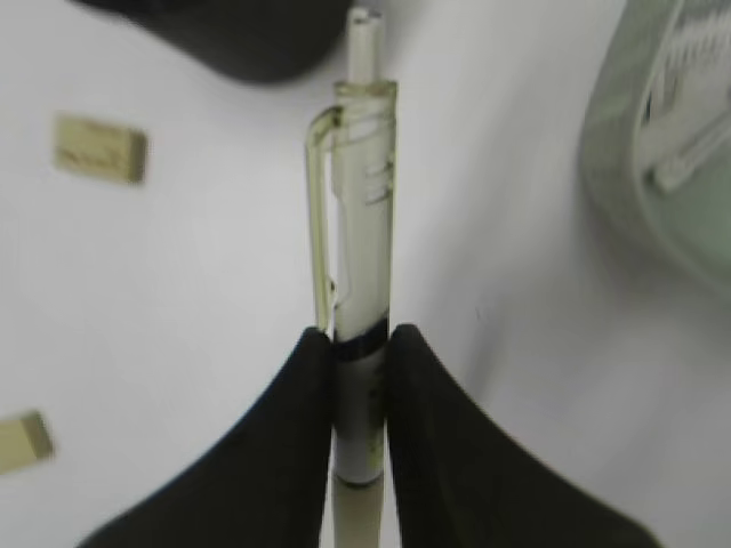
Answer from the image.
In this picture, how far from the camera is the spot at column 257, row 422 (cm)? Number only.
8.2

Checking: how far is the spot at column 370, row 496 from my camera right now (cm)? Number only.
12.8

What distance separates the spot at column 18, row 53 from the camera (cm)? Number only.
24.9

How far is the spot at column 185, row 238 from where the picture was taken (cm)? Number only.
25.4

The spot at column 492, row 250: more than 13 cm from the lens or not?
yes

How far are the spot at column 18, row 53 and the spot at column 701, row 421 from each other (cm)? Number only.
33.7

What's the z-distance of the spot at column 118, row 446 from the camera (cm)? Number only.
26.9

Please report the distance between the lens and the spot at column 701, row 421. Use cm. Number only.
24.0

